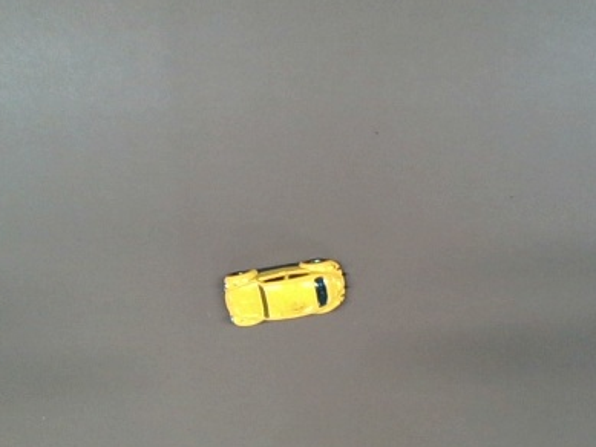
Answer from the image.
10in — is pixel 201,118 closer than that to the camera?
No.

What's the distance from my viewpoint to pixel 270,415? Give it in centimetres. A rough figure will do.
Roughly 55cm.

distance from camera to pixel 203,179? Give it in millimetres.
Roughly 519mm.

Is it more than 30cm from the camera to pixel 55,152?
Yes.

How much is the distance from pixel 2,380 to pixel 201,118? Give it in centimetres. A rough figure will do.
Roughly 31cm.

